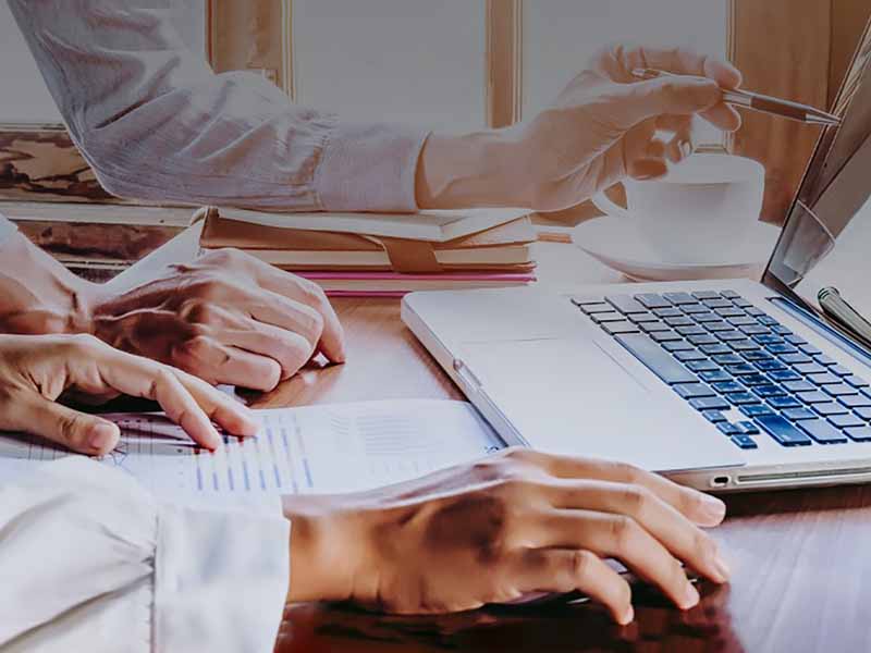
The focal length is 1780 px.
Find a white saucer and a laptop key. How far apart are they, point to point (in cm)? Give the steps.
White saucer: at (648, 261), depth ≈ 115.9 cm
Laptop key: at (657, 359), depth ≈ 98.5 cm
Offset in the image plane ≈ 6.3 cm
Depth offset = 115.9 - 98.5 = 17.4 cm
Straight-line distance = √(offset in the image plane² + depth offset²) = √(6.3² + 17.4²) = 18.5 cm
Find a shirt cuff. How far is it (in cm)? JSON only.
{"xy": [370, 168], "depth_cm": 120.1}
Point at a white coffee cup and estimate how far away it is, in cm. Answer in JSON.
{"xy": [695, 209], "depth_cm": 114.7}
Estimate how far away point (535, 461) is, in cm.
84.1
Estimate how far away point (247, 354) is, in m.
1.005
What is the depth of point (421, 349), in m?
1.059
